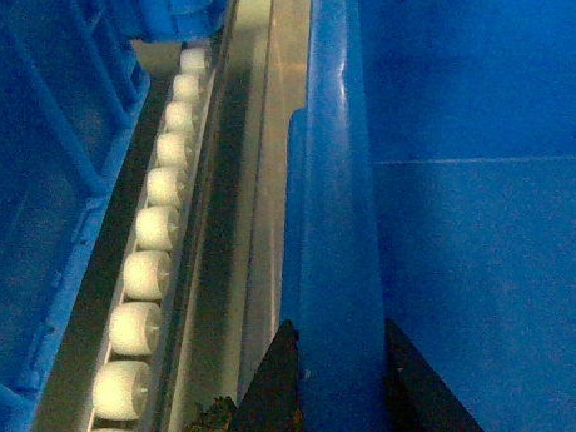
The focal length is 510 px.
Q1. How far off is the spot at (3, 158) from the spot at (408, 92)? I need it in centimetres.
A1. 21

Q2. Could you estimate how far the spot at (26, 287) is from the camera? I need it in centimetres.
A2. 26

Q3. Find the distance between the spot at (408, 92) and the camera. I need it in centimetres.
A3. 27

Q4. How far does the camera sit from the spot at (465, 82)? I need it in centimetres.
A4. 27

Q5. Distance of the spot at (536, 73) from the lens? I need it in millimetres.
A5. 261

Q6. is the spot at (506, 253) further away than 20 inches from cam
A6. No

